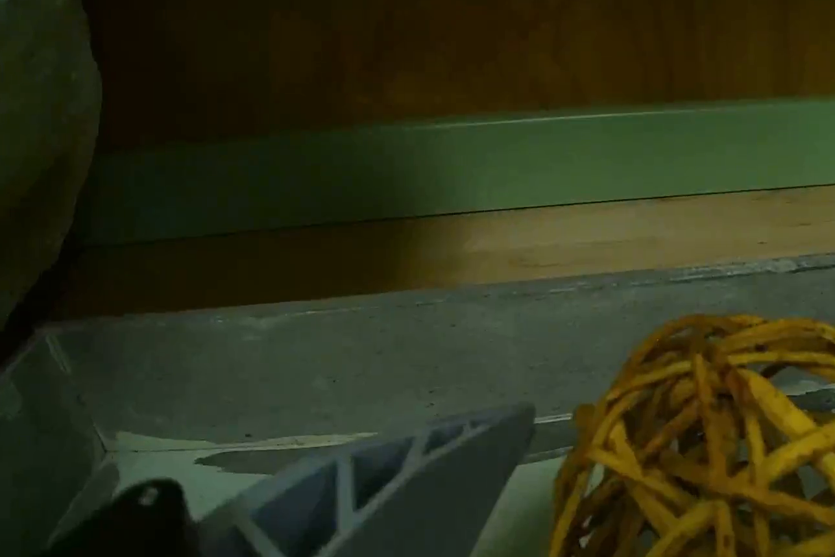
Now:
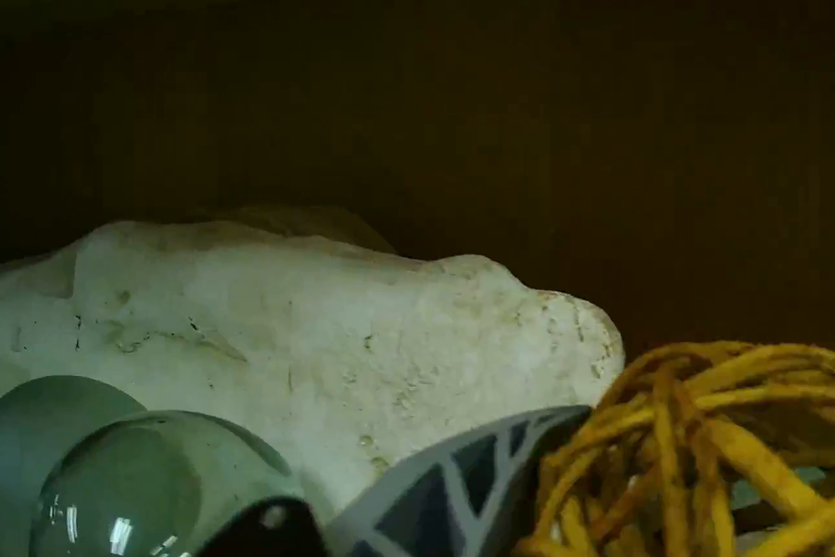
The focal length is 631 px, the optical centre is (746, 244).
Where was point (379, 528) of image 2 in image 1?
on the gripper
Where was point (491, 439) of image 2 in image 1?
on the gripper
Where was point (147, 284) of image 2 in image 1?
out of view
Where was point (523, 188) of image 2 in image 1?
out of view
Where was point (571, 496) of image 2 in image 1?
on the gripper
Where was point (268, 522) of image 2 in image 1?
on the gripper
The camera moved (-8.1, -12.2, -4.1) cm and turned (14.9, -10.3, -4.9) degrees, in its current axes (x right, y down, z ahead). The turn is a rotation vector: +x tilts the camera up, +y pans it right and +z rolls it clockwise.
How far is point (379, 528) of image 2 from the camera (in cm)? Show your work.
Match in image 1: it moves with the camera, so can't triangulate
Depth by eye ≈ 7.2 cm
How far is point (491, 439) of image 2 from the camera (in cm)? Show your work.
Match in image 1: it moves with the camera, so can't triangulate
Depth by eye ≈ 9.3 cm
